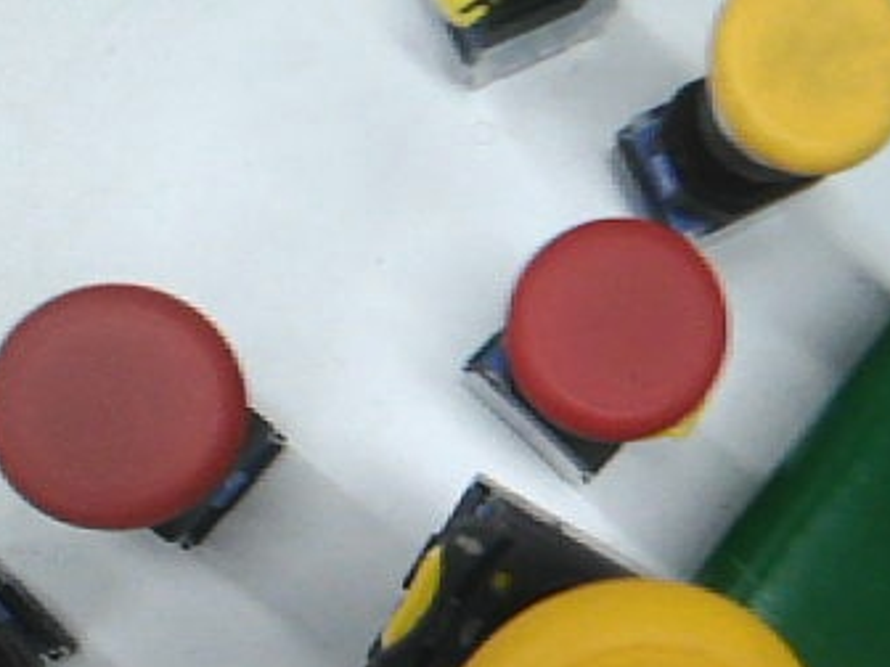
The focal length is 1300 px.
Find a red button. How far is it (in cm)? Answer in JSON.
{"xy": [117, 408], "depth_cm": 19.8}
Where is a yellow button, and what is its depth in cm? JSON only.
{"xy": [811, 64], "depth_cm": 22.5}
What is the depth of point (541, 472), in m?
0.288
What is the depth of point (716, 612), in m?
0.124
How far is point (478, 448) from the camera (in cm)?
28.5
